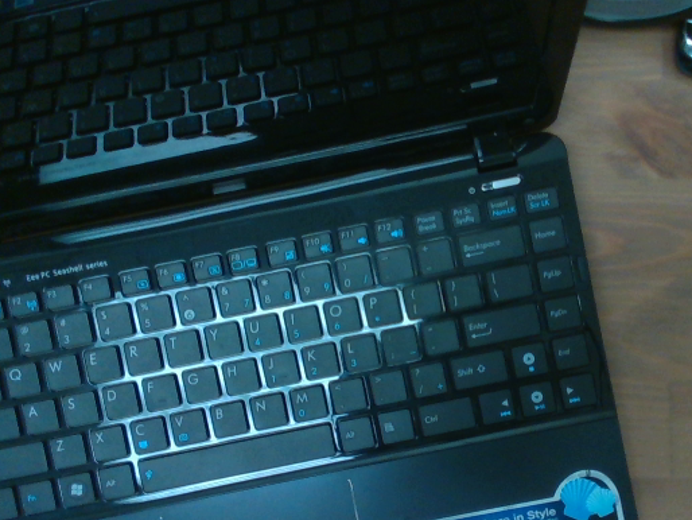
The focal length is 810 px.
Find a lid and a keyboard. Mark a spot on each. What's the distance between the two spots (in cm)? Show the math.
Lid: at (249, 86), depth: about 38.4 cm
Keyboard: at (290, 356), depth: about 37.1 cm
Offset across the image: about 12.7 cm
Depth offset = 38.4 - 37.1 = 1.3 cm
Total distance = sqrt(offset across the image^2 + depth offset^2) = sqrt(12.7^2 + 1.3^2) = 12.8 cm
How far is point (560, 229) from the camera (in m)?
0.374
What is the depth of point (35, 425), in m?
0.372
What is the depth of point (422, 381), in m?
0.368
